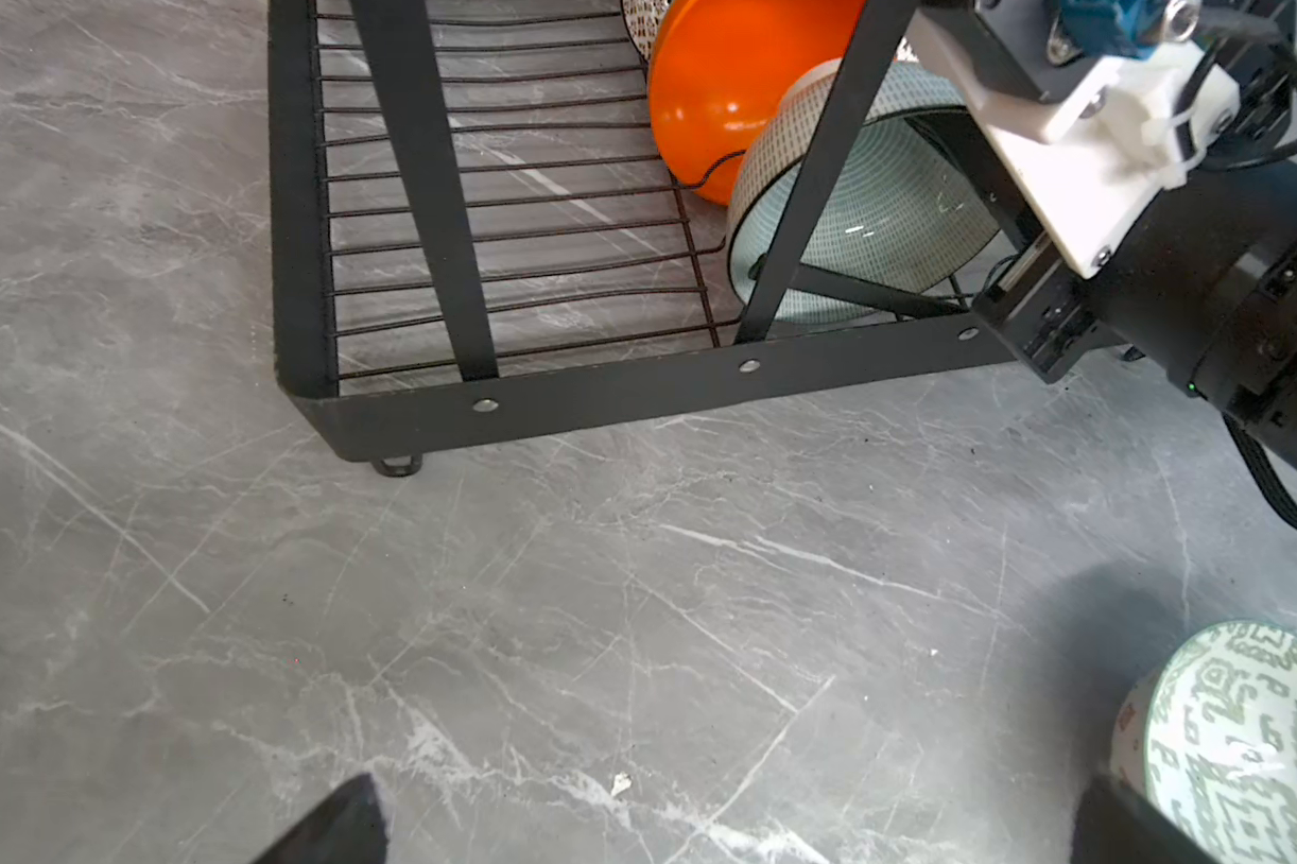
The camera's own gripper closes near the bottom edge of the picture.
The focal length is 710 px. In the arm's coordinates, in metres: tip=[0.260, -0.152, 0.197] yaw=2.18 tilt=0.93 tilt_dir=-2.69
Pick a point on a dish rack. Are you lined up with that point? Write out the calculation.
Dish rack: at (445, 275)
Where the gripper would land, going straight down: (619, 794)
Offset right in the image ≈ -0.062 m
Offset up in the image ≈ 0.117 m
Image right, in the arm's axes = (cos(yaw), sin(yaw)) = (cos(2.18), sin(2.18)) = (-0.572, 0.820)
Image up, in the arm's axes = (-sin(yaw), cos(yaw)) = (-0.820, -0.572)
Move = offset right × image right + offset up × image up = -0.062 × (-0.572, 0.820) + 0.117 × (-0.820, -0.572) = (-0.060, -0.118) m
New position = tip + move = (0.260, -0.152) + (-0.060, -0.118) = (0.200, -0.270) m
Length of the move = √((-0.060)² + (-0.118)²) = 0.132 m
Lined up (within 0.02 m)? 0.132 ≥ 0.02, so no
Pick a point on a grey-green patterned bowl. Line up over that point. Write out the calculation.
Grey-green patterned bowl: at (1259, 744)
Where the gripper would land, going straight down: (619, 794)
Offset right in the image ≈ 0.264 m
Offset up in the image ≈ 0.015 m
Image right, in the arm's axes = (cos(yaw), sin(yaw)) = (cos(2.18), sin(2.18)) = (-0.572, 0.820)
Image up, in the arm's axes = (-sin(yaw), cos(yaw)) = (-0.820, -0.572)
Move = offset right × image right + offset up × image up = 0.264 × (-0.572, 0.820) + 0.015 × (-0.820, -0.572) = (-0.163, 0.208) m
New position = tip + move = (0.260, -0.152) + (-0.163, 0.208) = (0.097, 0.056) m
Length of the move = √((-0.163)² + 0.208²) = 0.264 m
Lined up before the move (within 0.02 m)? 0.264 ≥ 0.02, so no
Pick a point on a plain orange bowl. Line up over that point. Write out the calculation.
Plain orange bowl: at (756, 22)
Where the gripper would land, going straight down: (619, 794)
Offset right in the image ≈ 0.035 m
Offset up in the image ≈ 0.286 m
Image right, in the arm's axes = (cos(yaw), sin(yaw)) = (cos(2.18), sin(2.18)) = (-0.572, 0.820)
Image up, in the arm's axes = (-sin(yaw), cos(yaw)) = (-0.820, -0.572)
Move = offset right × image right + offset up × image up = 0.035 × (-0.572, 0.820) + 0.286 × (-0.820, -0.572) = (-0.255, -0.135) m
New position = tip + move = (0.260, -0.152) + (-0.255, -0.135) = (0.005, -0.287) m
Length of the move = √((-0.255)² + (-0.135)²) = 0.289 m
Lined up before the move (within 0.02 m)? 0.289 ≥ 0.02, so no
